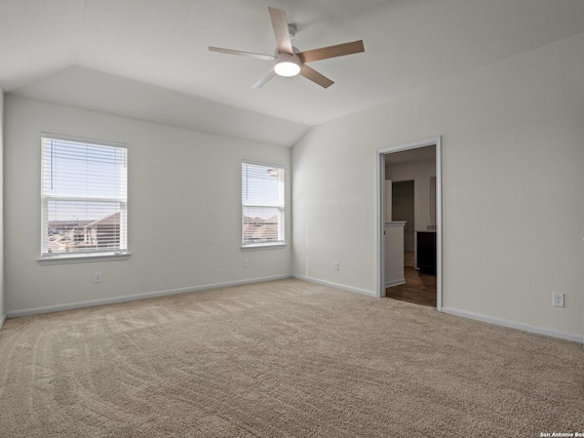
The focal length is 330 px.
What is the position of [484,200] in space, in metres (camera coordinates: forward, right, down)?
(3.44, 2.05, -0.20)

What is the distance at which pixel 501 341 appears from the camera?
2.89m

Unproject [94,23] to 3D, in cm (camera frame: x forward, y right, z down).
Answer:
(276, -163, -162)

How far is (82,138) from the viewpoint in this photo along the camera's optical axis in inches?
164

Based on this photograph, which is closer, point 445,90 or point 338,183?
point 445,90

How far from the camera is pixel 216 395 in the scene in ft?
6.75

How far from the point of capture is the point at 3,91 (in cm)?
363

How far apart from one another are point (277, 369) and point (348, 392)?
568mm

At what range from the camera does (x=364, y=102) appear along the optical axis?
177 inches

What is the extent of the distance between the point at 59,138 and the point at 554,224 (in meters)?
5.39

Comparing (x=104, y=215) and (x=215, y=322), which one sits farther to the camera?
(x=104, y=215)

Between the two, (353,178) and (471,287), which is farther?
(353,178)

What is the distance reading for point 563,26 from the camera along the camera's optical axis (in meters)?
2.70

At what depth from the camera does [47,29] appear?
2699 millimetres

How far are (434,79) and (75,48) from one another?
3737mm

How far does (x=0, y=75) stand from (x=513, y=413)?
4.94 metres

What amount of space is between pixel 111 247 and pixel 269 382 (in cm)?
320

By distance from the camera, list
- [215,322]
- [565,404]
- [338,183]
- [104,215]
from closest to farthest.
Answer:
[565,404] → [215,322] → [104,215] → [338,183]

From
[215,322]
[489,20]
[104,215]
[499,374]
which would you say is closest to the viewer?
[499,374]

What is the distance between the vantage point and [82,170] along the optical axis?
4.18 m

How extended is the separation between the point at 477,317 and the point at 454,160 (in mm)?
1748

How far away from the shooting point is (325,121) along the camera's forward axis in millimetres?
5371

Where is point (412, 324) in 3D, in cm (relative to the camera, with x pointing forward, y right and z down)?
(339, 125, 110)
